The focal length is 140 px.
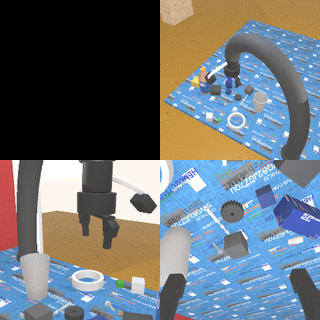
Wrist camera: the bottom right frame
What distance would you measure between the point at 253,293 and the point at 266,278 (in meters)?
0.117

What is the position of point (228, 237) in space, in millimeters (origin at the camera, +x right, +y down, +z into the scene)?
(-28, -5, 323)

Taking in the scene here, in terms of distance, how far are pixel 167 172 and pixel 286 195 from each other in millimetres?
202

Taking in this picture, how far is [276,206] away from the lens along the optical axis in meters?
0.280

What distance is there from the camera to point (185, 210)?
27.9cm

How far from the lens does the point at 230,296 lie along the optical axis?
1.866 feet

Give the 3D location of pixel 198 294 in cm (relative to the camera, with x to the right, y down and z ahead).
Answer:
(-16.4, 21.4, 54.1)

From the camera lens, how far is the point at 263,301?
61.9 centimetres

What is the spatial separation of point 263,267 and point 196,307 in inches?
15.86

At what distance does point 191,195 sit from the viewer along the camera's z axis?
25.7 centimetres

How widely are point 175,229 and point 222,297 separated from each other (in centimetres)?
38.1

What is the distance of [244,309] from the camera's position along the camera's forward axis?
674 mm

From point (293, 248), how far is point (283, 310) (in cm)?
49.1

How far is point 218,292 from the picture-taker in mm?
537

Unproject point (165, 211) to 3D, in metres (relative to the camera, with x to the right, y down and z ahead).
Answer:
(-0.151, -0.057, 0.277)

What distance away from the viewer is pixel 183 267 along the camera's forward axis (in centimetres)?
24.5

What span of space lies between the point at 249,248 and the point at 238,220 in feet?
0.353

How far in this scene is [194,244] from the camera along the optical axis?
1.132 feet
